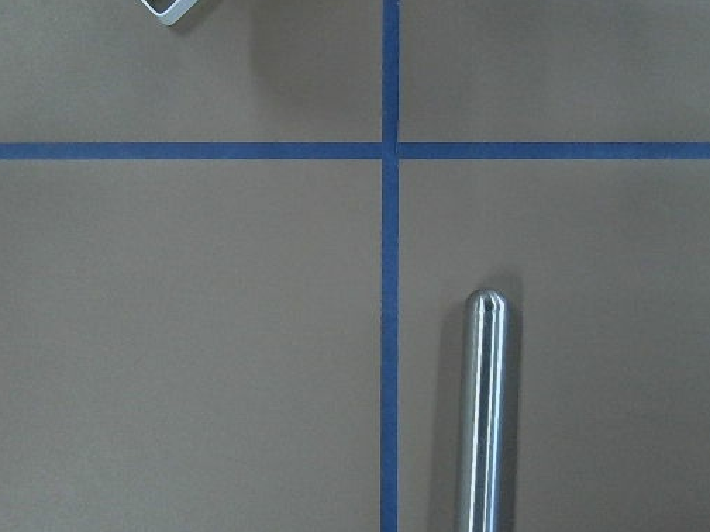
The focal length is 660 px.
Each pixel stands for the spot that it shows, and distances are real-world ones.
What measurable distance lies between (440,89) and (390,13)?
5.1cm

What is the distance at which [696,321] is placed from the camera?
0.37 m

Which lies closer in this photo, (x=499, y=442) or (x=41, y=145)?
(x=499, y=442)

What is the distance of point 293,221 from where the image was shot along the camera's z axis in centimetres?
37.9

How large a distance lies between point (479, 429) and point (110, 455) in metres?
0.21

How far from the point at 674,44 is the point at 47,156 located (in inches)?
14.34

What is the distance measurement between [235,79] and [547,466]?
0.29 meters

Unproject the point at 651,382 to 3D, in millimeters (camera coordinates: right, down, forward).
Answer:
(170, 67, 369)

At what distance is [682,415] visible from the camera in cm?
36.8

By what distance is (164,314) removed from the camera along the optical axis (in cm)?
38.2

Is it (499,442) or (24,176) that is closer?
(499,442)

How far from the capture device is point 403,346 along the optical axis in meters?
0.38

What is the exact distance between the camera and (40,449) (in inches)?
15.11

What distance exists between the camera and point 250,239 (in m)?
0.38

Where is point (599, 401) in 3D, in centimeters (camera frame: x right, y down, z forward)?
(14.0, 7.8, 37.0)

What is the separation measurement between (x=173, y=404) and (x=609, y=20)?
33.3 centimetres

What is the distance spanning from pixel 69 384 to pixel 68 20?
211mm

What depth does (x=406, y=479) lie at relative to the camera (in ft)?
1.23

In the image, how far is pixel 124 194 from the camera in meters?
0.38

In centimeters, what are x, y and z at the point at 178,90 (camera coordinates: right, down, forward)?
(-10.1, -10.1, 38.3)

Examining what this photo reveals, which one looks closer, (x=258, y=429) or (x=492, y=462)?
(x=492, y=462)
